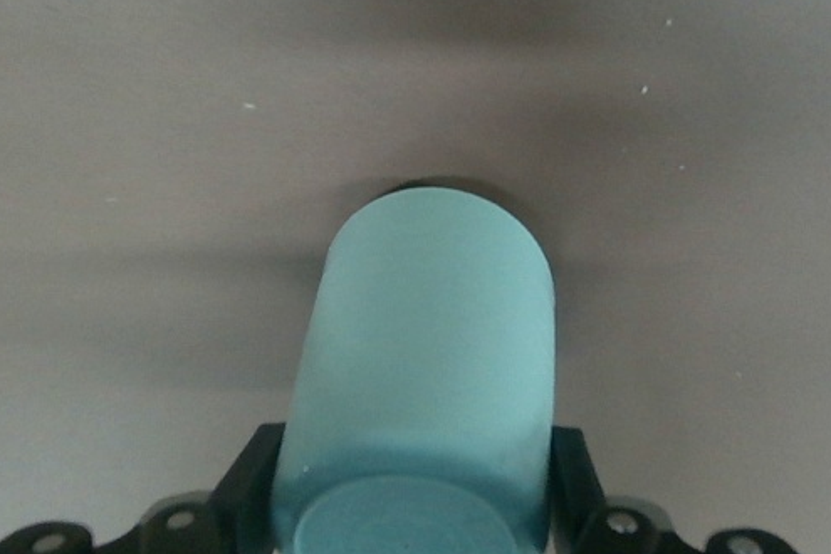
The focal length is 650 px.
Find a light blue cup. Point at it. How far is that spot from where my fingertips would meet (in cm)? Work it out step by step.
Where the fingertips would meet: at (424, 459), depth ≈ 16.4 cm
Light blue cup: at (413, 514), depth ≈ 12.1 cm
Forward = object depth − fingertip depth = 12.1 − 16.4 = -4.3 cm
Right of the fingertips ≈ 0.1 cm
Down from the fingertips ≈ -0.5 cm
Total distance = √(forward² + right² + down²) = √((-4.3)² + 0.1² + (-0.5)²) = 4.3 cm
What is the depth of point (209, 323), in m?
0.23
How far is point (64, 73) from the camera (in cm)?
18.6
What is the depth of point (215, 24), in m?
0.18
